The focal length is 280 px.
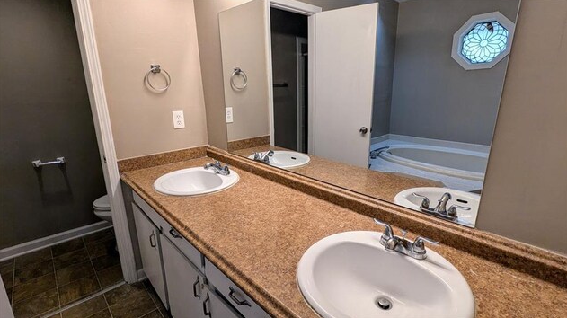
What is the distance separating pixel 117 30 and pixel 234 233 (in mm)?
1404

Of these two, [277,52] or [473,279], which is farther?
[277,52]

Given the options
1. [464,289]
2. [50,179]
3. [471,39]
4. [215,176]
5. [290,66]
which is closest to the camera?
[464,289]

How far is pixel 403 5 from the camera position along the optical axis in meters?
0.97

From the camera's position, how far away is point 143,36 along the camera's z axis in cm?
170

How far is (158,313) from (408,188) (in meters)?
1.65

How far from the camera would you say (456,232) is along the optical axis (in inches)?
34.5

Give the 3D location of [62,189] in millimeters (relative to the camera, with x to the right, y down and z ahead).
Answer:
(-1946, 265, 2440)

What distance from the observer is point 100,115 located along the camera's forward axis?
1.62 meters

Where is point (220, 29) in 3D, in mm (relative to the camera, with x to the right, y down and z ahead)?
(-404, -834, 1774)

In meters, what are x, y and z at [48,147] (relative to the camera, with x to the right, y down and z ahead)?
(-1.96, -0.09, 2.32)

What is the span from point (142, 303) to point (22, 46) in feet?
6.93

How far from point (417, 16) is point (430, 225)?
0.71m

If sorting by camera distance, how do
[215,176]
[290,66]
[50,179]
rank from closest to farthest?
[290,66] < [215,176] < [50,179]

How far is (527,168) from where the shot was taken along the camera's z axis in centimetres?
73

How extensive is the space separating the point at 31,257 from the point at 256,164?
217 cm

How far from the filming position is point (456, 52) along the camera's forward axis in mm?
881

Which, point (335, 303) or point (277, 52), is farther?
point (277, 52)

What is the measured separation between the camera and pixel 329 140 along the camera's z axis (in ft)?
4.39

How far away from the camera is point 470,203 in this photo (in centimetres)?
89

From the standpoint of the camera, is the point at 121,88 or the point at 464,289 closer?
the point at 464,289

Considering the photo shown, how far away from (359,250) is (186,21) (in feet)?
5.92

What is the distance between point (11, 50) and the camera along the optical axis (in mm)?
2068
